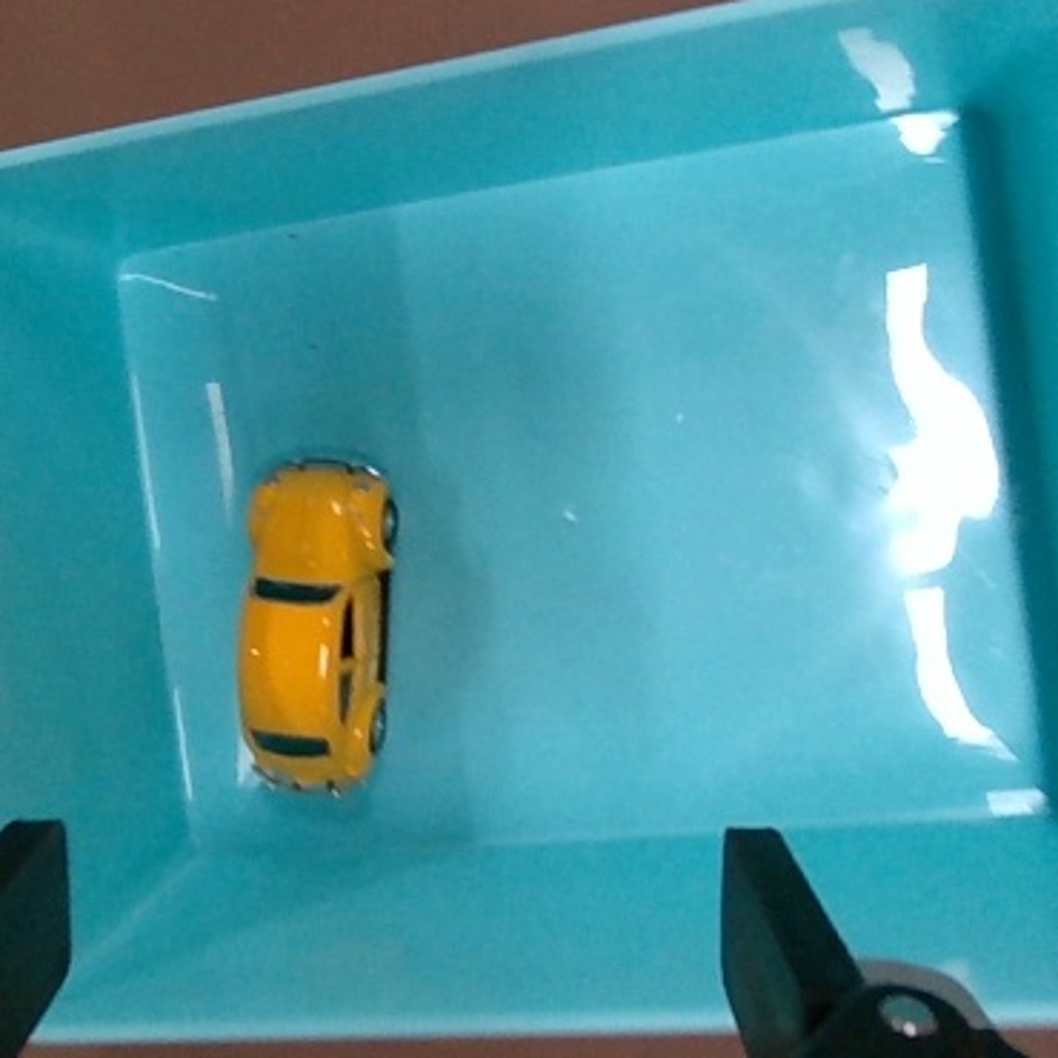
When it comes to actual width, the wider of the teal bin at pixel column 4, row 590 and the yellow beetle car at pixel column 315, row 664 is the teal bin.
Answer: to be horizontally centred in the photo, the teal bin at pixel column 4, row 590 moves right.
For the yellow beetle car at pixel column 315, row 664 to get to the teal bin at pixel column 4, row 590, it must be dragged across the image to the left.
